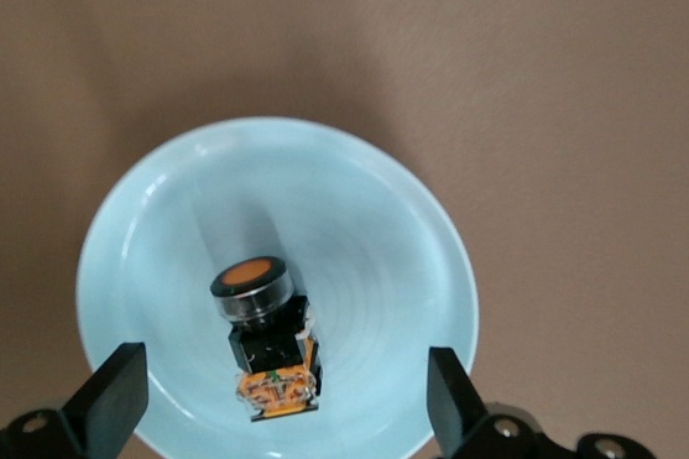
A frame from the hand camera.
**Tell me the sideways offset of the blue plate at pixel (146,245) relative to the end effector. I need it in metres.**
0.073 m to the left

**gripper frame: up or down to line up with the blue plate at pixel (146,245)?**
Up

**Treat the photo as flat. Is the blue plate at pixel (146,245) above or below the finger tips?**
Above

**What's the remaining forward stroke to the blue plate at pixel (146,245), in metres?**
About 0.069 m

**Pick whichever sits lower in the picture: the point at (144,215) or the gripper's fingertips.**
The gripper's fingertips

